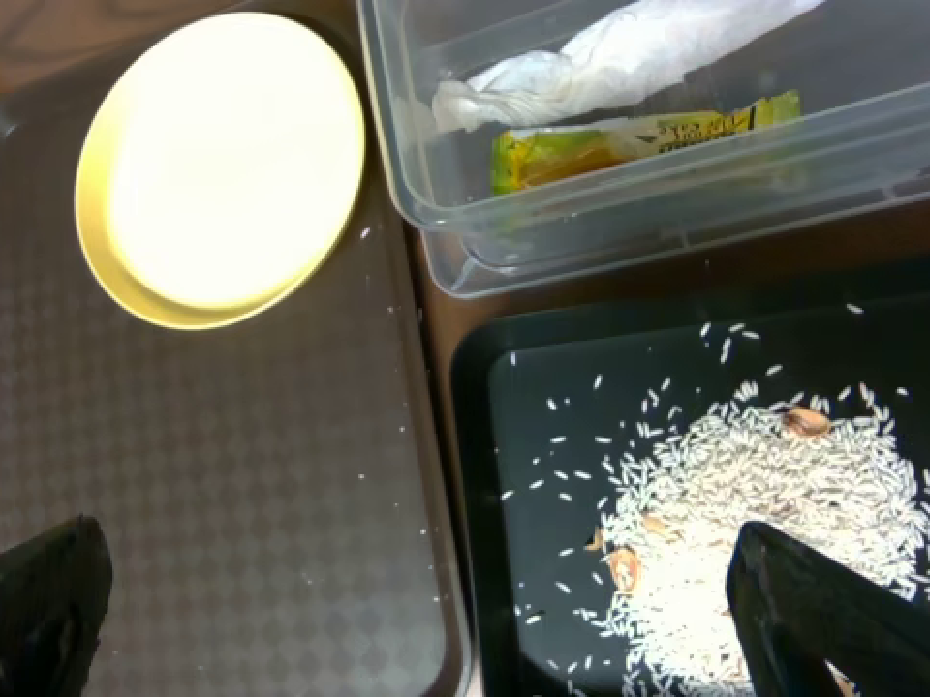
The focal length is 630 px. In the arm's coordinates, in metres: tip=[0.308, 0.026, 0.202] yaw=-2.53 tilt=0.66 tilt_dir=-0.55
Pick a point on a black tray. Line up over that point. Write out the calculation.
Black tray: at (927, 337)
Spot straight below the gripper: (544, 495)
Gap right in the image ≈ 0.156 m
Gap up in the image ≈ 0.066 m
Image right, in the arm's axes = (cos(yaw), sin(yaw)) = (cos(-2.53), sin(-2.53)) = (-0.819, -0.574)
Image up, in the arm's axes = (-sin(yaw), cos(yaw)) = (0.574, -0.819)
Move = gap right × image right + gap up × image up = 0.156 × (-0.819, -0.574) + 0.066 × (0.574, -0.819) = (-0.090, -0.144) m
New position = tip + move = (0.308, 0.026) + (-0.090, -0.144) = (0.218, -0.118) m
Distance to move = √((-0.090)² + (-0.144)²) = 0.170 m
Lined up before moving (within 0.02 m)? 0.170 ≥ 0.02, so no
